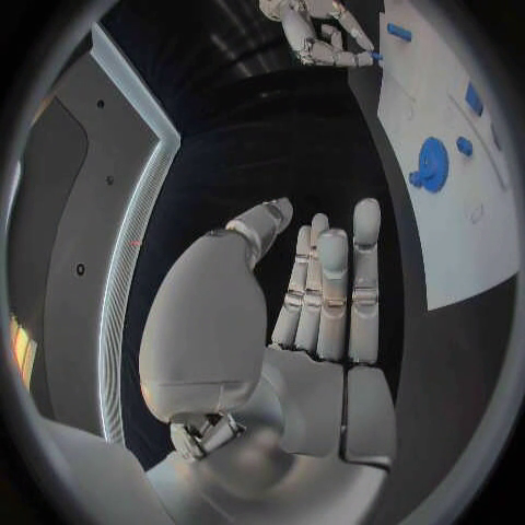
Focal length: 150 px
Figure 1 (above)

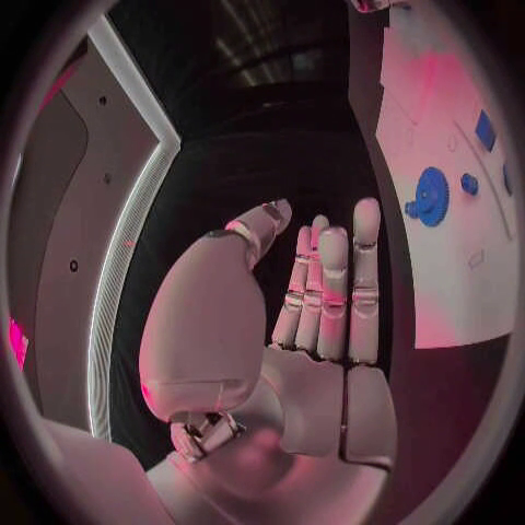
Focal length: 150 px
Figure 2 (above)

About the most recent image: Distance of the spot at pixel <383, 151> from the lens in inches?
9.5 in
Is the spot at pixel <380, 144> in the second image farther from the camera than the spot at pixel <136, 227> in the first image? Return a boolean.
false
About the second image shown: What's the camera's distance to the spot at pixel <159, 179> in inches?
43.6 in
